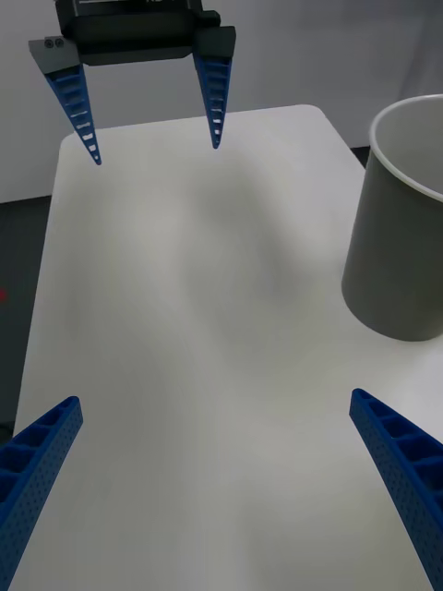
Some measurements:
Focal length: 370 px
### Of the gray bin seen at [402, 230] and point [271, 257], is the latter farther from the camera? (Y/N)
Y

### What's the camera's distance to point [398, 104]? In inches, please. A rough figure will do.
15 inches

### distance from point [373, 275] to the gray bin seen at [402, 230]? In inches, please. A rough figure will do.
3 inches

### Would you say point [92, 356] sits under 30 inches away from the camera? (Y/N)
Y

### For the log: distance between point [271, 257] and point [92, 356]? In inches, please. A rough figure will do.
12 inches

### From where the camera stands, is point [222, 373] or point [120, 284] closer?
Point [222, 373]

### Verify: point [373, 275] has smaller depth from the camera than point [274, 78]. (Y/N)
Y

